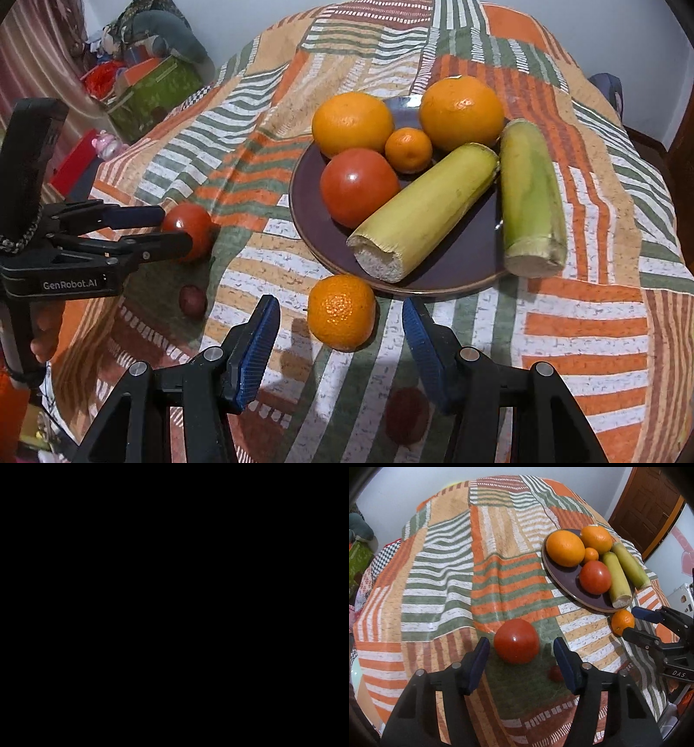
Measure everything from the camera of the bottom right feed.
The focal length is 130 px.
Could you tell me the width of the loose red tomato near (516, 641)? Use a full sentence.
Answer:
The physical width of the loose red tomato near (516, 641) comes out to 4.5 centimetres.
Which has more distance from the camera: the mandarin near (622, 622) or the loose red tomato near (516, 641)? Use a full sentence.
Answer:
Between the loose red tomato near (516, 641) and the mandarin near (622, 622), the one lying at greater depth is the mandarin.
